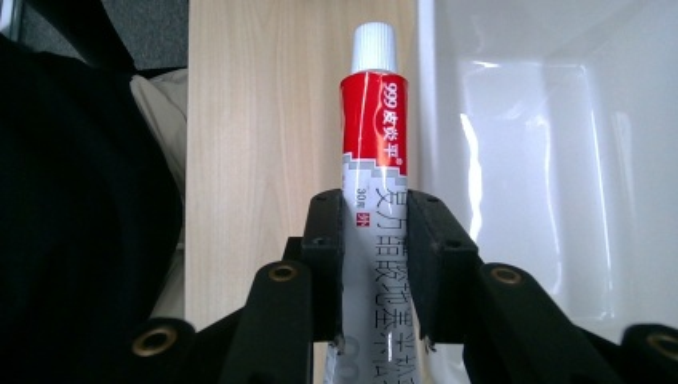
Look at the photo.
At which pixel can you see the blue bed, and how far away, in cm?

No blue bed in view, so I can't say.

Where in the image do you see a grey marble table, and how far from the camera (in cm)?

I can't find the grey marble table in this picture.

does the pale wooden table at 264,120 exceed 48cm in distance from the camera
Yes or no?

No.

